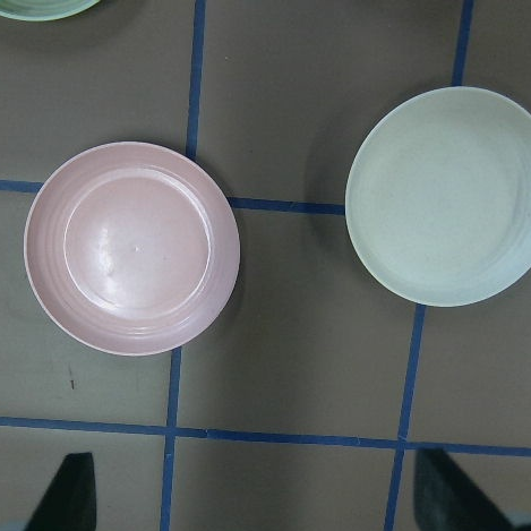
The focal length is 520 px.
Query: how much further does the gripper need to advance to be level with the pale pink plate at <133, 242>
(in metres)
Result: 0.357
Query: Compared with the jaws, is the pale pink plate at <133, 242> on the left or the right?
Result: left
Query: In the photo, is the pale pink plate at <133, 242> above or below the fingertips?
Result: above
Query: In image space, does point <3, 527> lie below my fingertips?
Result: yes
